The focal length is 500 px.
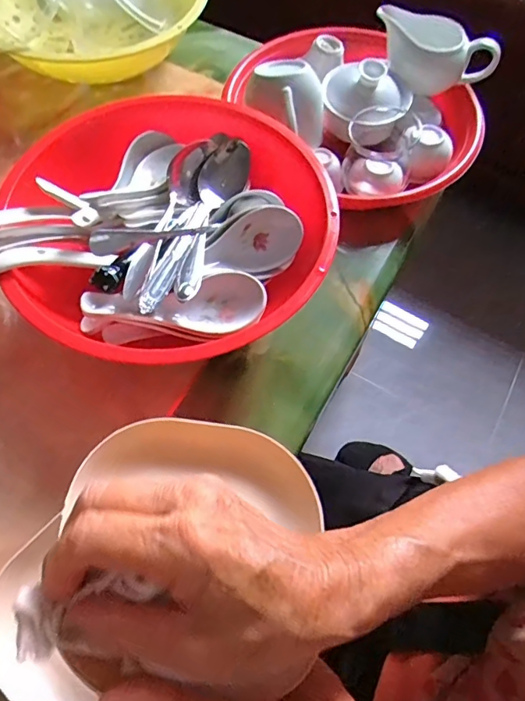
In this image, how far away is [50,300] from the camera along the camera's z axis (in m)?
0.372

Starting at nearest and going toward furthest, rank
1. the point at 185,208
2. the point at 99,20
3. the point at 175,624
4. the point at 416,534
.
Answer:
the point at 175,624
the point at 416,534
the point at 185,208
the point at 99,20

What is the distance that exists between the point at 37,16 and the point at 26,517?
1.819ft

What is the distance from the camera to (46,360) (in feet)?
1.240

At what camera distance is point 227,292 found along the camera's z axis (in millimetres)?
372

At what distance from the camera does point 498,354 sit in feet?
3.194

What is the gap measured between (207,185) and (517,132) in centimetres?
59.4

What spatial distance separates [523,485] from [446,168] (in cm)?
32.7

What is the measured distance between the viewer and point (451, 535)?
0.800 feet

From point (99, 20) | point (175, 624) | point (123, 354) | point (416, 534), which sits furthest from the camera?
point (99, 20)

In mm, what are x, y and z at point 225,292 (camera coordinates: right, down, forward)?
(-28, -43, 372)

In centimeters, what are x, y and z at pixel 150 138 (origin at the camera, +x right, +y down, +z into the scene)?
(-9.7, -18.3, 43.2)

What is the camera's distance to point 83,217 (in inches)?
14.67

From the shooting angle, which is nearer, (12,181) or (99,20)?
(12,181)

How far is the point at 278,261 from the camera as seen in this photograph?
39.9 cm

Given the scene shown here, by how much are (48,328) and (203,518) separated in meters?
0.198

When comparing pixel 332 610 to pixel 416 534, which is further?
pixel 416 534

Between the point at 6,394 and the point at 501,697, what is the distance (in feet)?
1.247

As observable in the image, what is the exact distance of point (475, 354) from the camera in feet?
3.193

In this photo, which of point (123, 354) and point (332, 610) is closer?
point (332, 610)

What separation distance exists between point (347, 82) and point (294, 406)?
31.4 centimetres

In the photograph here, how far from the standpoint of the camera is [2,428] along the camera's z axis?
36.3cm

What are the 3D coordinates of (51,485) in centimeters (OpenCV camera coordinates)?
(-14.9, 9.5, 34.1)
